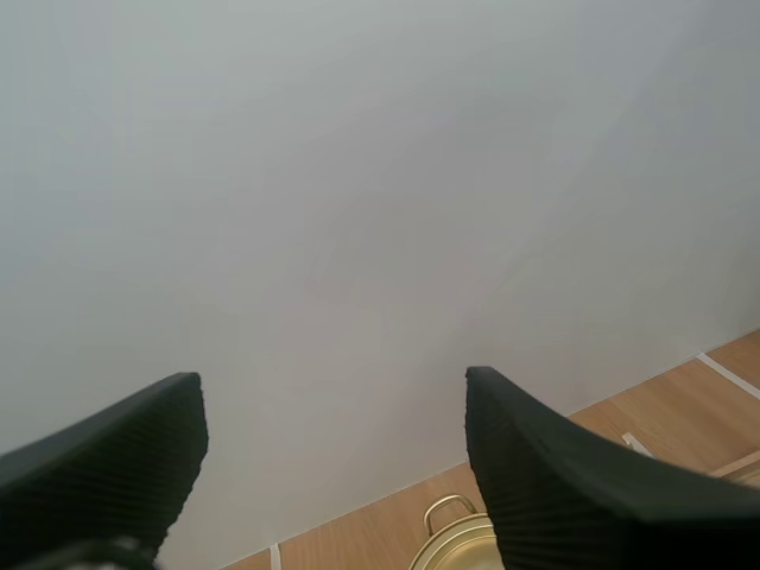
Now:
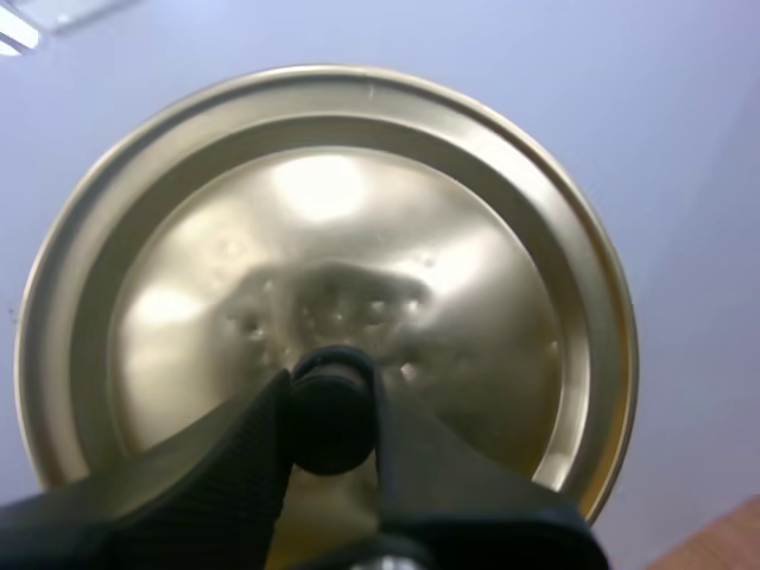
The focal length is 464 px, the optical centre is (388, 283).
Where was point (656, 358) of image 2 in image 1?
[600, 200]
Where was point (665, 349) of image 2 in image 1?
[612, 193]
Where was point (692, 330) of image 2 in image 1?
[644, 178]
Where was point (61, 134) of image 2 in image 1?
out of view
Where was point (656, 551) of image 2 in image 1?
[551, 401]
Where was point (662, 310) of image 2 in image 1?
[619, 146]
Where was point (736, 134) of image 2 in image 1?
out of view
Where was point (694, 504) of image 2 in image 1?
[598, 361]
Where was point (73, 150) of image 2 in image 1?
out of view
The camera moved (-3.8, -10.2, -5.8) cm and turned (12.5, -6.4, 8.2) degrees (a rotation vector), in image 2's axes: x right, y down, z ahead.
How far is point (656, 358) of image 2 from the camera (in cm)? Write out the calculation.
Match in image 1: (600, 200)
Lens distortion: small
Without the rotation = (600, 200) rotated by (-12.5, 6.4, -8.2) degrees = (653, 266)
Parallax in y = 266 − 358 = -92 px
Pixels from centre = 266 − 283 = -17 px
Depth = (focal length × move down − pixels from centre × move ahead) / parallax = (464 × (-10.2) − (-17) × (-5.8)) / (-92) = (-4732.8 − 98.6) / (-92) = -4831.4 / (-92) = 52.5 cm
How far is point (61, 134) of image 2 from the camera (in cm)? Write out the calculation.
Match in image 1: out of view, so can't triangulate
Depth by eye ≈ 35.5 cm
